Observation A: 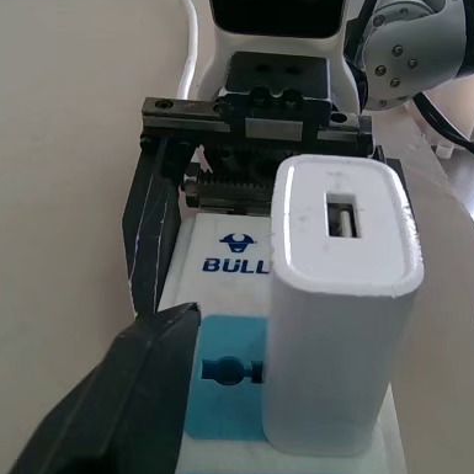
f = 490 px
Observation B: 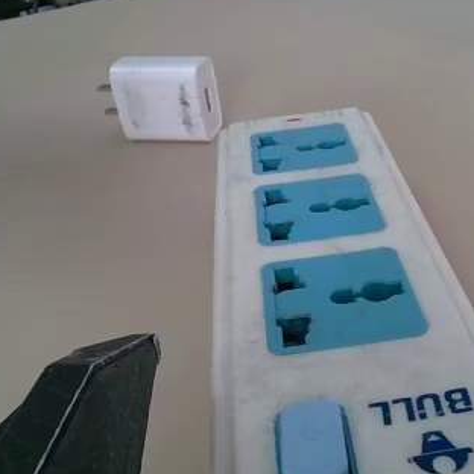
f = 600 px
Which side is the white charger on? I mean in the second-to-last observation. right
